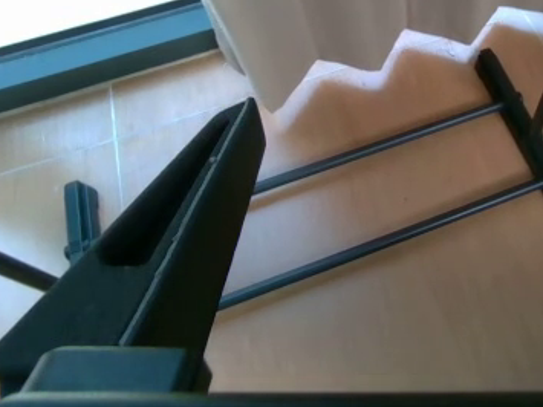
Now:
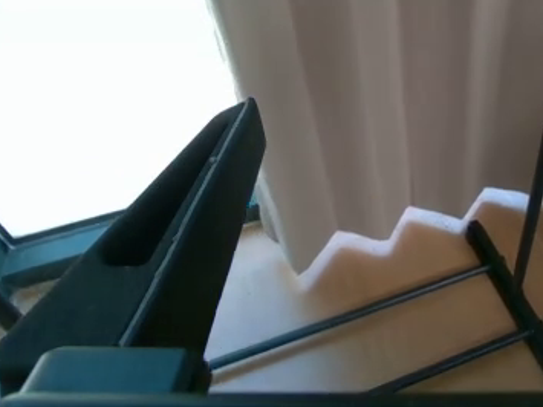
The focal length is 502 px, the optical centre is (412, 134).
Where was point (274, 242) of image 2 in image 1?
[240, 74]
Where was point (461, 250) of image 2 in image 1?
[468, 83]
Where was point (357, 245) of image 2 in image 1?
[342, 77]
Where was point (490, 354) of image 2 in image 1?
[500, 203]
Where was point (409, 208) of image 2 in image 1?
[404, 32]
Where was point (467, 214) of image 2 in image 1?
[476, 40]
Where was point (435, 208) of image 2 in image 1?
[437, 33]
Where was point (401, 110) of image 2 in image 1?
out of view
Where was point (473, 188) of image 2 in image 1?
[485, 12]
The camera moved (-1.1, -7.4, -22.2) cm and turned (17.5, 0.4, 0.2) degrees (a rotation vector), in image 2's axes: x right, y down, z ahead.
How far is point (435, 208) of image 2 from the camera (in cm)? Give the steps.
Match in image 1: (437, 33)
Lens distortion: small
With the camera's turn undone = (437, 33) rotated by (-17.5, -0.4, -0.2) degrees = (433, 188)
Disparity in y = 188 - 208 = -20 px
Pixels from centre = 188 - 134 = 54 px
Depth = (focal length · move down - pixels from centre · move ahead) / disparity = (502 · (-7.4) - 54 · (-22.2)) / (-20) = (-3714.8 - (-1198.8)) / (-20) = -2516 / (-20) = 125.8 cm
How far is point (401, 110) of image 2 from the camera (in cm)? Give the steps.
Match in image 1: out of view, so can't triangulate
Depth by eye ≈ 102.3 cm
